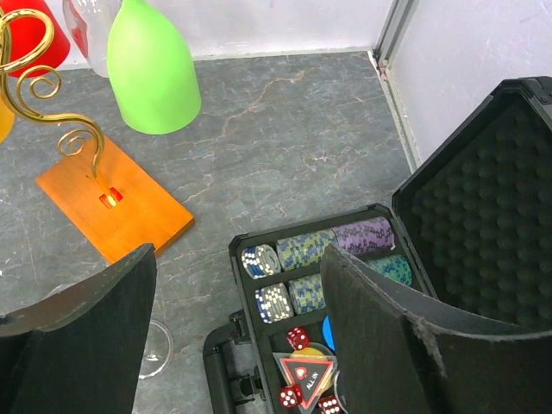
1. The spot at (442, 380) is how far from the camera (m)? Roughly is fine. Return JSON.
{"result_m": 0.06}
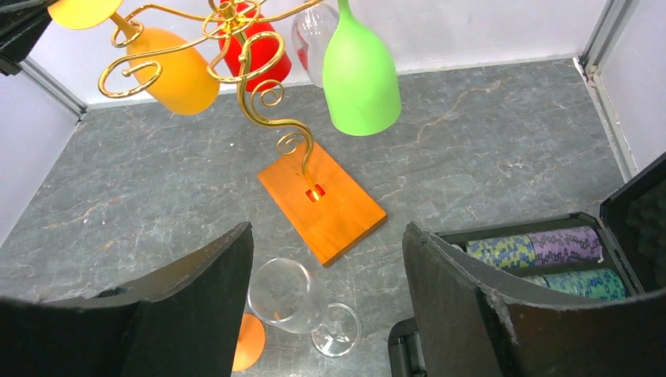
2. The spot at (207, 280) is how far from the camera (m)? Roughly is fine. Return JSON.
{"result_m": 0.09}
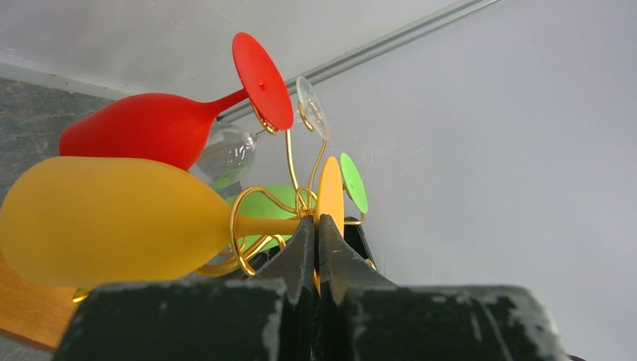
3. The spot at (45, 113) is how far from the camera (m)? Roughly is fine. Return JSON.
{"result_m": 0.42}
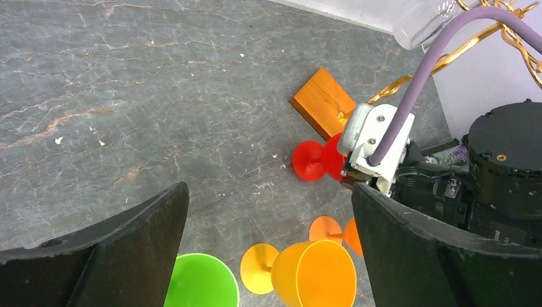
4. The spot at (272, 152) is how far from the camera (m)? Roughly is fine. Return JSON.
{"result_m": 0.50}
